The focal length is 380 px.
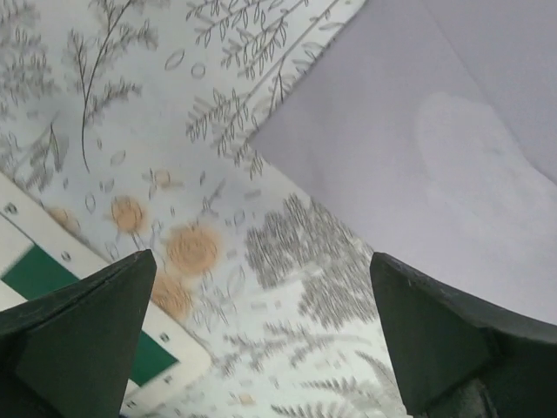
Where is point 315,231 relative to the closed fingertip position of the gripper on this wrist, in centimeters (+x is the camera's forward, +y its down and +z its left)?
(5.0, -0.9, -2.7)

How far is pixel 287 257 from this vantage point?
205 mm

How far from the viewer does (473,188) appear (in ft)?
0.62

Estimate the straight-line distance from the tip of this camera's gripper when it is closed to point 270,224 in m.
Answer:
0.05

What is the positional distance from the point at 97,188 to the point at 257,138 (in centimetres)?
8.7

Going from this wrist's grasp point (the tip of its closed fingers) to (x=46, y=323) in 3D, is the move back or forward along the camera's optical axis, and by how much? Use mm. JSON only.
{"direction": "back", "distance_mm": 73}

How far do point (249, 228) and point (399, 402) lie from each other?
160mm

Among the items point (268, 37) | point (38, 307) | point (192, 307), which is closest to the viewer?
point (38, 307)

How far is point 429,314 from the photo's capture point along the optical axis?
0.319 ft

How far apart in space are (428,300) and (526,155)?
12.7 cm

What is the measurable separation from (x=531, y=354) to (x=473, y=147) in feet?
0.47

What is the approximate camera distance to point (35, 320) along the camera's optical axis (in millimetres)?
77

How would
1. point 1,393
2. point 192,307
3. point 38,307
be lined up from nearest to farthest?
point 1,393, point 38,307, point 192,307

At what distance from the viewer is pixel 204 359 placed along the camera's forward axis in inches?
9.15

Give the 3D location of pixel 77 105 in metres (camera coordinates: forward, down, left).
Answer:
(0.173, -0.049, 0.095)

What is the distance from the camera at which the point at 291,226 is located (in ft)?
0.65

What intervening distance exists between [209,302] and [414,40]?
170mm

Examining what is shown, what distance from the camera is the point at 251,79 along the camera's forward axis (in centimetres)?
16.9

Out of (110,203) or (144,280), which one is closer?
(144,280)

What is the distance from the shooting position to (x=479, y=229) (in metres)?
0.20

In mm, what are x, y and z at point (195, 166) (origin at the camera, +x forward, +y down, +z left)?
(185, -21, 41)

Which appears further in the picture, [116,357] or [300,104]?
[300,104]

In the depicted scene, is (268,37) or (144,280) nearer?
(144,280)

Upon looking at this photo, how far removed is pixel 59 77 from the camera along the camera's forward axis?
168 mm

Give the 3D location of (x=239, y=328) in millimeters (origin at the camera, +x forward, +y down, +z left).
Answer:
(224, 72, 24)

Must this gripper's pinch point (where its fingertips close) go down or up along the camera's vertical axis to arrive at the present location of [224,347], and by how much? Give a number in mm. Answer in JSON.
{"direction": "down", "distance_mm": 66}

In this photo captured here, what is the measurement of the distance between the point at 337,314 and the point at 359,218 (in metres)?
0.06
